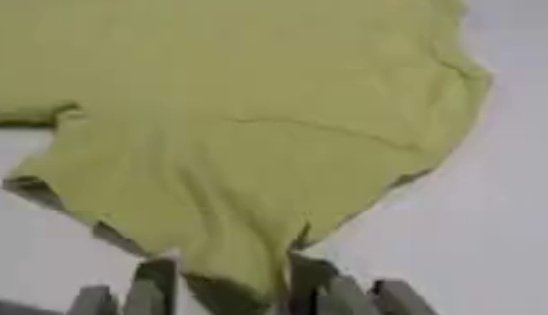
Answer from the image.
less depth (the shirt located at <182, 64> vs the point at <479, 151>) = point at <479, 151>
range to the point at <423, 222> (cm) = 27.3
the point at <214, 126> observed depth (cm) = 31.6
